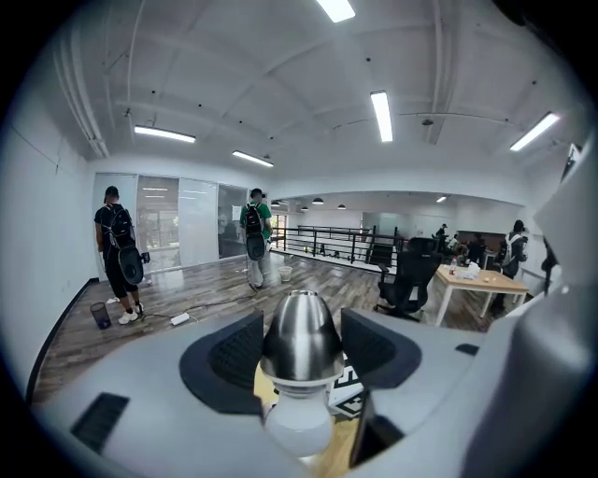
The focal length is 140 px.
Query: Along the viewing direction, how far away is the point at (353, 137)? A rough figure will do.
Result: Around 3.2 m
Query: Estimate how far from the lens the point at (255, 119) is. A rough figure will do.
Result: Around 2.8 m
Query: What's the depth of the point at (200, 149) in this frame? A rough figure will do.
Result: Around 3.1 m
Query: Which is the more faraway one, the point at (235, 292) or the point at (319, 260)?
Result: The point at (319, 260)
Query: For this image, is the camera closer to the point at (261, 302) or not, when compared with the point at (340, 219)?
Result: Yep
